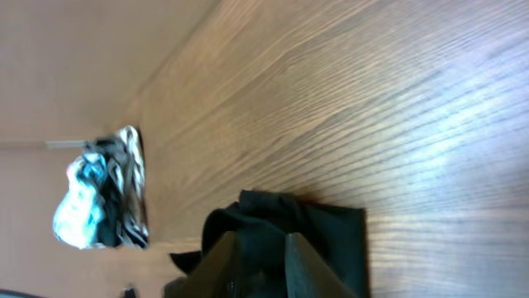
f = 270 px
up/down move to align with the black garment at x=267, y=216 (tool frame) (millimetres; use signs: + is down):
146
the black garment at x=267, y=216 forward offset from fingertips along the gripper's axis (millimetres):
198
